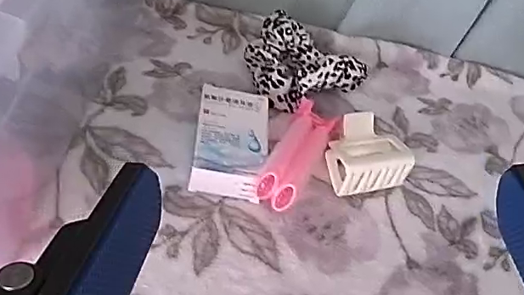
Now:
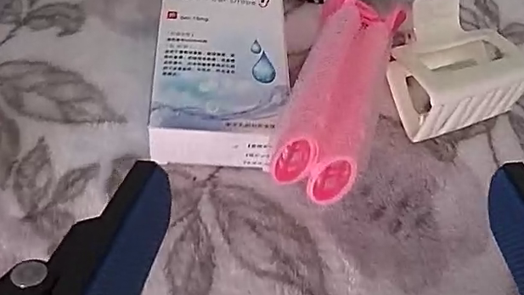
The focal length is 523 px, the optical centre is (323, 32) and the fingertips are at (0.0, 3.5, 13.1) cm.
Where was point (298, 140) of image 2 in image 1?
[268, 175]
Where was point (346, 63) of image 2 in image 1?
[300, 144]
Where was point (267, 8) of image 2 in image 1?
[259, 113]
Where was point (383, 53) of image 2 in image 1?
[323, 143]
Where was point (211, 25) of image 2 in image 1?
[227, 119]
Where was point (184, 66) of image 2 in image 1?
[212, 139]
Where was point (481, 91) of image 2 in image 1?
[376, 168]
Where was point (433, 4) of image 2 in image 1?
[357, 118]
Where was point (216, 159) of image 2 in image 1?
[224, 191]
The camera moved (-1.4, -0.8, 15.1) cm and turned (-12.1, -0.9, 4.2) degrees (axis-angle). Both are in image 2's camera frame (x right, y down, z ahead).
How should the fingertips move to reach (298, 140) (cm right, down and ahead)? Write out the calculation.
In image 1: (268, 175)
Lens distortion: too large to triangulate
Depth ~ 13.6 cm
Right of the camera = (x - centre x) * depth / focal length = (298 - 323) * 13.6 / 523 = -0.7 cm
Down from the camera = (y - centre y) * depth / focal length = (140 - 32) * 13.6 / 523 = 2.8 cm
Offset = (right, down, depth) - fingertips = (-0.7, 2.8, 13.6) - (0.0, 3.5, 13.1) = (-0.7, -0.7, 0.5) cm
Is that point where the fingertips would close? maybe
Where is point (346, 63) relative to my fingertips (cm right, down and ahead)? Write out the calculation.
In image 1: (300, 144)
Lens distortion: small
With the camera's turn undone = (300, 144) rotated by (12.1, 0.9, -4.2) degrees = (313, 33)
Parallax in x = 313 - 346 = -33 px
Pixels from centre = 313 - 323 = -10 px
Depth = (focal length * move right - pixels from centre * move ahead) / parallax = (523 * (-1.4) - (-10) * 15.1) / (-33) = (-732.2 - (-151)) / (-33) = -581.2 / (-33) = 17.6 cm
Right of the camera = (x - centre x) * depth / focal length = (346 - 323) * 17.6 / 523 = 0.8 cm
Down from the camera = (y - centre y) * depth / focal length = (63 - 32) * 17.6 / 523 = 1.0 cm
Offset = (right, down, depth) - fingertips = (0.8, 1.0, 17.6) - (0.0, 3.5, 13.1) = (0.8, -2.5, 4.5) cm
Is that point where the fingertips would close? no
